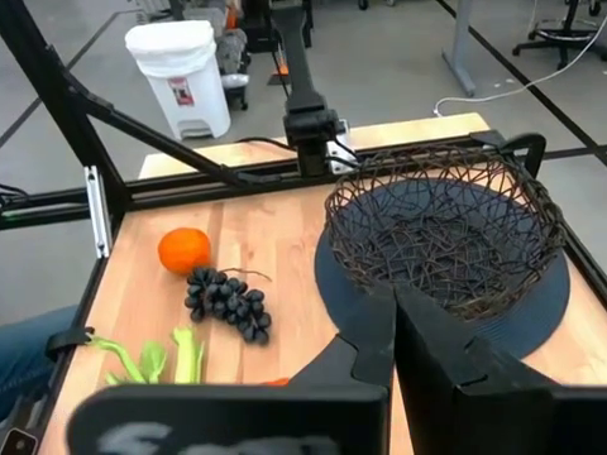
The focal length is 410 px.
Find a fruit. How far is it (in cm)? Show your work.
Position in the image: (185, 245)
Opposite edges: (158, 254), (210, 254)
Span in the image = 210 − 158 = 52 px
Real span ≈ 7.2 cm
Distance = focal length × real span / span in the image = 410 × 7.2 / 52 = 56.8 cm
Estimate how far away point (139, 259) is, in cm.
65.6
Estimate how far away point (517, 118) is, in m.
2.378
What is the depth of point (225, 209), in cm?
73.1
